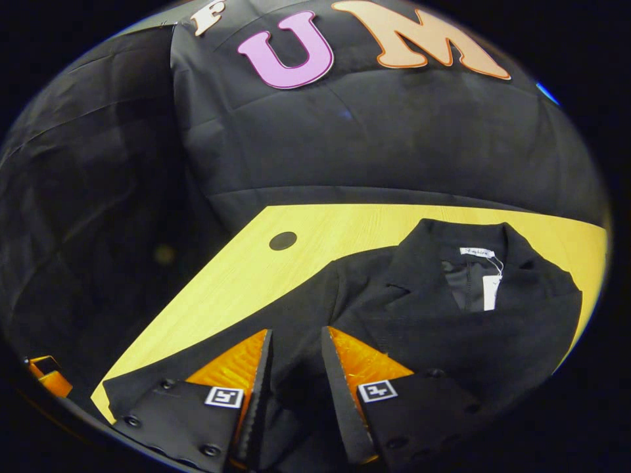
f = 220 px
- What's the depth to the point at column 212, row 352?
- 0.187m or so.
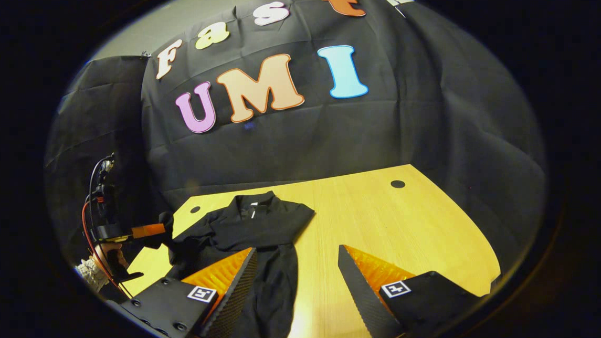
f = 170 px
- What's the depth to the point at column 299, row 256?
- 0.348m or so.
